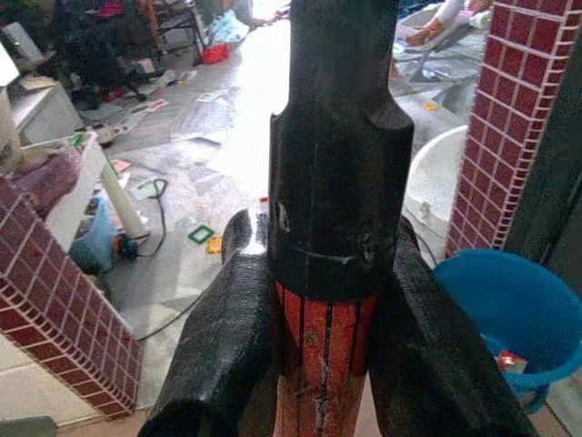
(1) Let me know whether pixel (196, 255) is farther from the camera than 300 centimeters. Return a boolean.
Solution: False
(2) Let me know whether pixel (332, 360) is farther from the camera than 5 centimeters. Return a boolean.
Solution: True
(3) Let me know whether pixel (183, 222) is farther from the camera than 300 centimeters. Return a boolean.
Solution: False
(4) Let me know whether pixel (77, 306) is farther from the camera than 40 centimeters. Return a boolean.
Solution: True
(5) Let me know whether pixel (416, 300) is farther from the camera than 14 centimeters. Return a boolean.
Solution: False
(6) Let me know whether pixel (33, 344) is farther from the camera than 33 centimeters. Return a boolean.
Solution: True
(7) Distance of pixel (196, 255) relative to pixel (33, 344)?
Solution: About 60.3 centimeters
